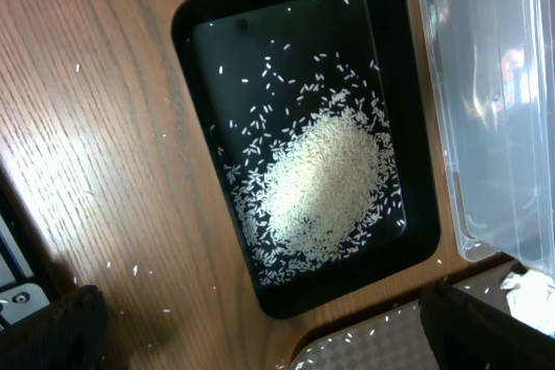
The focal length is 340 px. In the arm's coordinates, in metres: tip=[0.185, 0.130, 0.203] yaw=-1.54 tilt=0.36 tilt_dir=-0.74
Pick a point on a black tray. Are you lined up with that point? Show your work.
Black tray: at (227, 24)
Spot straight below the gripper: (196, 173)
Error right in the image ~ 0.027 m
Error up in the image ~ 0.123 m
Image right, in the arm's axes = (cos(yaw), sin(yaw)) = (cos(-1.54), sin(-1.54)) = (0.031, -1.000)
Image up, in the arm's axes = (-sin(yaw), cos(yaw)) = (1.000, 0.031)
Move = error right * image right + error up * image up = 0.027 * (0.031, -1.000) + 0.123 * (1.000, 0.031) = (0.124, -0.023) m
Goal = tip + move = (0.185, 0.130) + (0.124, -0.023) = (0.309, 0.107) m
Length of the move = sqrt(0.124**2 + (-0.023)**2) = 0.126 m
Lined up (within 0.02 m)? 0.126 >= 0.02, so no
